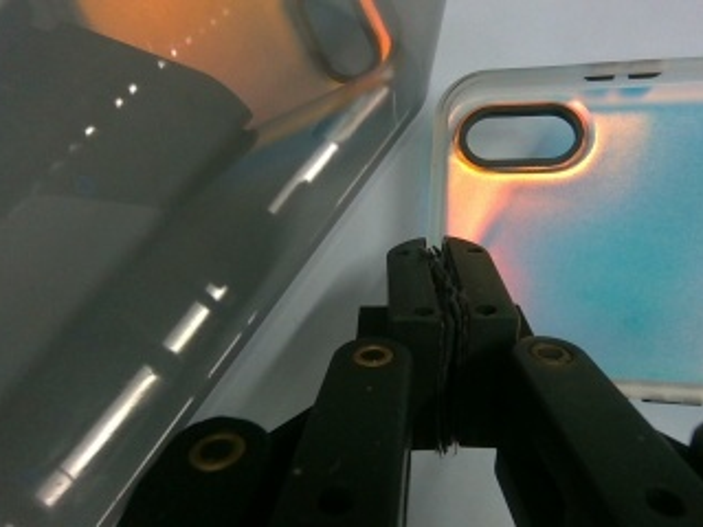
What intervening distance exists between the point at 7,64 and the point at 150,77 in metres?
0.042

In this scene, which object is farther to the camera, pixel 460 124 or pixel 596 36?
pixel 596 36

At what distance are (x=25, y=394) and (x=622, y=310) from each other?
13.7 cm

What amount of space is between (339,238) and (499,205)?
0.148ft

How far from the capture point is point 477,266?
0.289 ft

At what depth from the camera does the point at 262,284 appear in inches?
4.91

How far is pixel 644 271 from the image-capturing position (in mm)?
93

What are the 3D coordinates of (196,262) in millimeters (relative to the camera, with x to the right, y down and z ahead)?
(-40, 0, 128)

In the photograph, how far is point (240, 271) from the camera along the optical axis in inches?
4.97

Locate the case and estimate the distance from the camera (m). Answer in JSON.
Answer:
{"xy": [668, 240], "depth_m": 0.093}

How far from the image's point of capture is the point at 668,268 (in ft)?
0.303

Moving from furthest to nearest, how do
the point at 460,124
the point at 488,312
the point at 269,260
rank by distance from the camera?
the point at 269,260
the point at 460,124
the point at 488,312

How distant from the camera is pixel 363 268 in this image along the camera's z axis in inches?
4.90

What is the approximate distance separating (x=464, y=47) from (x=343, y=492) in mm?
135

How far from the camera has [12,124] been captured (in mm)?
142

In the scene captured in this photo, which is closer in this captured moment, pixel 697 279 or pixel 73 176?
pixel 697 279

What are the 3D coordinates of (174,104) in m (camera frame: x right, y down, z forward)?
(-0.051, -0.046, 0.142)

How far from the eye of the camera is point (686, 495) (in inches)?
1.70
